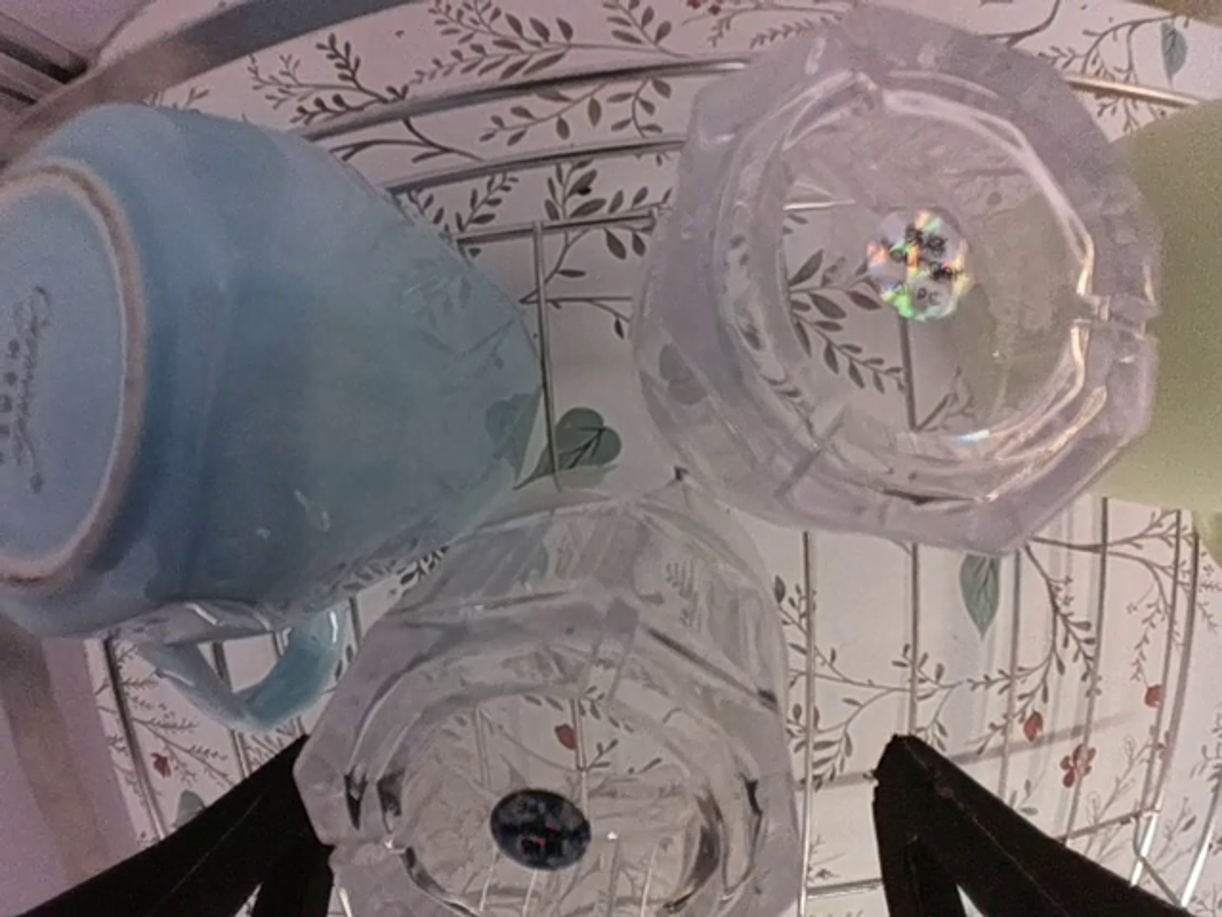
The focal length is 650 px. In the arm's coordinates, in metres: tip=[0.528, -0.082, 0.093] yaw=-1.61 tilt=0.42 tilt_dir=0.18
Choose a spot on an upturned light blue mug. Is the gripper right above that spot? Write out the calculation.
Upturned light blue mug: pixel (249, 363)
Where the gripper would land: (607, 779)
Gap right in the image ≈ -0.029 m
Gap up in the image ≈ 0.062 m
Image right, in the arm's axes = (cos(yaw), sin(yaw)) = (cos(-1.61), sin(-1.61)) = (-0.039, -0.999)
Image up, in the arm's axes = (-sin(yaw), cos(yaw)) = (0.999, -0.039)
Move = gap right * image right + gap up * image up = -0.029 * (-0.039, -0.999) + 0.062 * (0.999, -0.039) = (0.063, 0.027) m
Goal = tip + move = (0.528, -0.082) + (0.063, 0.027) = (0.591, -0.055) m
Length of the move = sqrt(0.063^2 + 0.027^2) = 0.069 m
Lined up (within 0.02 m)? 0.069 >= 0.02, so no
